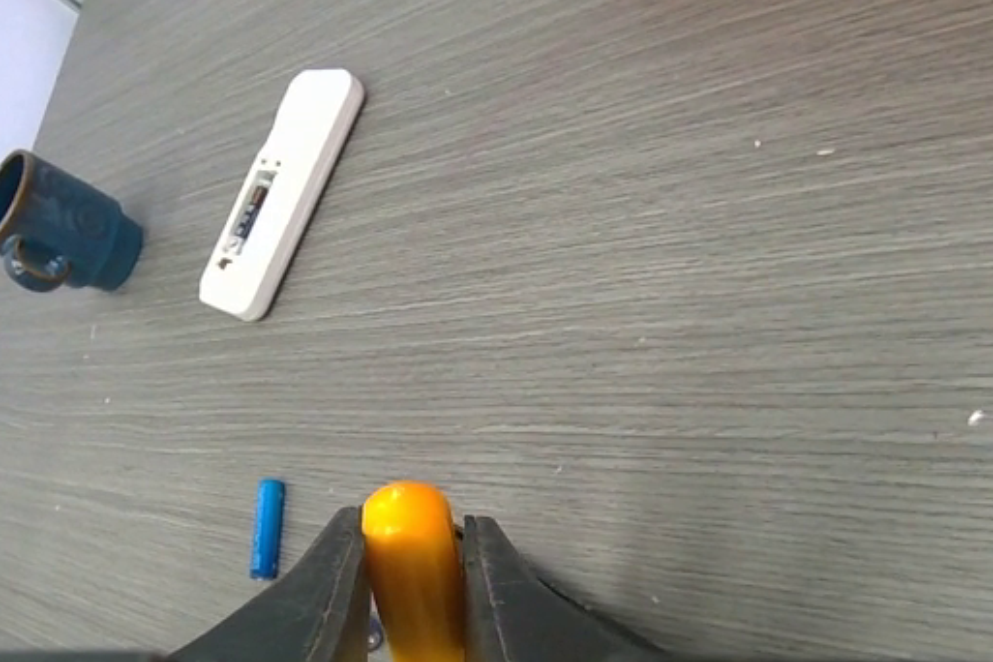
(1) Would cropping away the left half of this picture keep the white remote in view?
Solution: no
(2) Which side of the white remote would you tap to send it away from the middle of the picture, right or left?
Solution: right
